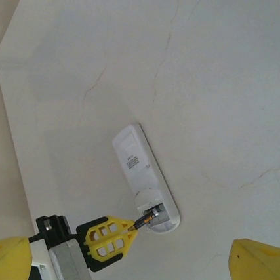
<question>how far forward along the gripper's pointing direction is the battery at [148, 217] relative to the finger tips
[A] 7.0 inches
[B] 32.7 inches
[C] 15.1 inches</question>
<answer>[A]</answer>
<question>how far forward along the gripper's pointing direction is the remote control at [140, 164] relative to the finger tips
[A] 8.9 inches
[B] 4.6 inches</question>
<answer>[A]</answer>
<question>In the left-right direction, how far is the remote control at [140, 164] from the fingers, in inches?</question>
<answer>Right: 0.5 inches</answer>
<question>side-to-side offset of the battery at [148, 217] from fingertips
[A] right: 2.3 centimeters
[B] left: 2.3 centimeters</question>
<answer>[A]</answer>
